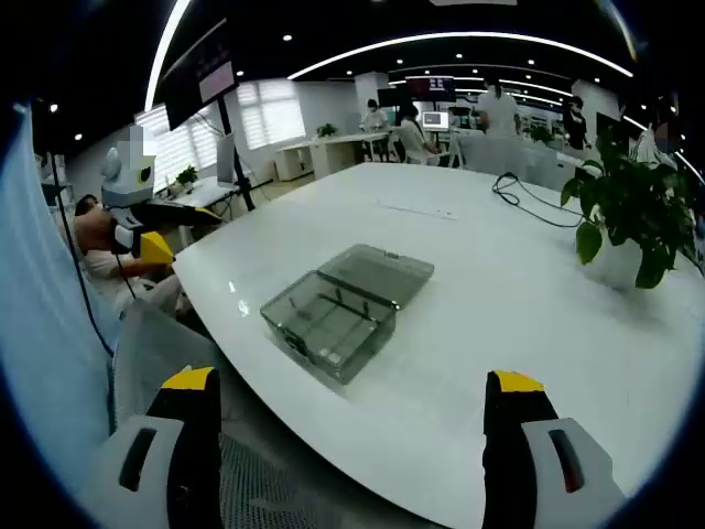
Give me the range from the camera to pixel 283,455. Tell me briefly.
Pixel 283,455 lies at roughly 0.187 m from the camera.
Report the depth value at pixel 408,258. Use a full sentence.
As far as I can tell, pixel 408,258 is 0.382 m from the camera.
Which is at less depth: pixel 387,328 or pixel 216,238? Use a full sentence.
In the depth comparison of pixel 387,328 and pixel 216,238, the closer one is pixel 387,328.
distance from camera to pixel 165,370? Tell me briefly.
The distance from the camera to pixel 165,370 is 0.199 m.
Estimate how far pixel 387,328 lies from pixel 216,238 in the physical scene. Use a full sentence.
The real-world distance between pixel 216,238 and pixel 387,328 is approximately 0.697 m.
